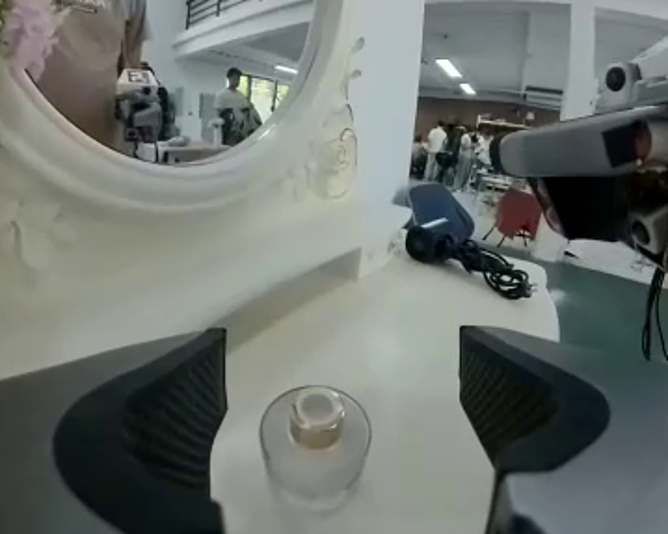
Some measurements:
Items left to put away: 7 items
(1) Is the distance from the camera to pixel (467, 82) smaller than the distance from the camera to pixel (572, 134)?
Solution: No
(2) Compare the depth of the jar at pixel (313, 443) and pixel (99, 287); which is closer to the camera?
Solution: The jar at pixel (313, 443)
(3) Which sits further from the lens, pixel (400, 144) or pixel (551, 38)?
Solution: Pixel (551, 38)
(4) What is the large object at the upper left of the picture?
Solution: A mirror with an ornate white frame
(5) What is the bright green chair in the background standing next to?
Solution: There's no bright green chair in view; the chairs I can see back there are blue and red.
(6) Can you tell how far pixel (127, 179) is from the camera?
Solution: 21.5 cm
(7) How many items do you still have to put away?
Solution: 7 items
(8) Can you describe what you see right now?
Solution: My open gripper is over a small clear glass bottle on a white vanity table, with an ornate mirror, a black coiled cable, and people in a large room behind.
